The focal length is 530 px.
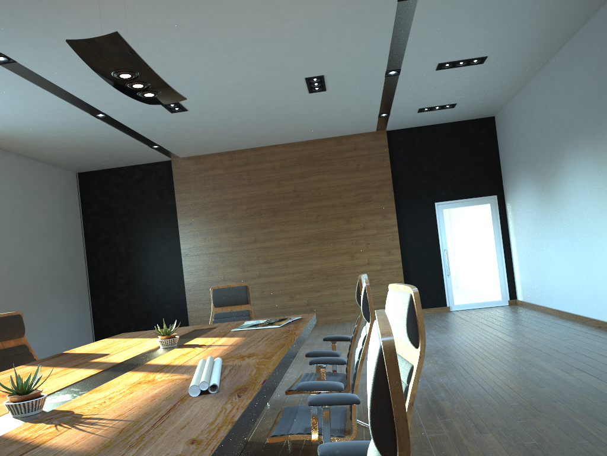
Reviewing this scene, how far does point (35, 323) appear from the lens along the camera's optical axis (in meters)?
9.16

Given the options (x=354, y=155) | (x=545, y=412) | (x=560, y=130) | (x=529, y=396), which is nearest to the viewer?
(x=545, y=412)

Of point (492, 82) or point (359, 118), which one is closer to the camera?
point (492, 82)

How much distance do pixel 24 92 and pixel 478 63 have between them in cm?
591

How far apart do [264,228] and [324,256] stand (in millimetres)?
1351

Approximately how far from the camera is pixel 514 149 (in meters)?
9.40

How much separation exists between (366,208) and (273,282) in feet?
7.77

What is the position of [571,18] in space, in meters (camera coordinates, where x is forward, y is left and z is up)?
(6.09, -3.11, 2.70)

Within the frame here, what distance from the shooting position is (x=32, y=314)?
911 centimetres

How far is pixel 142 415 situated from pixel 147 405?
0.13m

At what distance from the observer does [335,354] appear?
3.26m

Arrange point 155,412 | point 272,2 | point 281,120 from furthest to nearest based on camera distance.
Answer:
point 281,120 → point 272,2 → point 155,412

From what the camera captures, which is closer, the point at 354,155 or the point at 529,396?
the point at 529,396

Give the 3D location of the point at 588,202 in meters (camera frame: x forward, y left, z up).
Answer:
(6.73, -3.65, 0.64)

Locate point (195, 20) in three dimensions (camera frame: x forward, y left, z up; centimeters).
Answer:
(512, 105, 226)

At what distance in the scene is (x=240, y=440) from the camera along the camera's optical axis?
61.5 inches

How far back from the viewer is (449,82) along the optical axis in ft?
26.0

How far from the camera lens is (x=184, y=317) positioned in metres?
10.9

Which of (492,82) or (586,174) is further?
(492,82)

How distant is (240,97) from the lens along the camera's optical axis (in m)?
7.53

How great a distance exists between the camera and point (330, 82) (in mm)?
7309

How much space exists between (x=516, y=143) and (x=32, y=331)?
9.04m

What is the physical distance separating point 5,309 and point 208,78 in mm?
5082
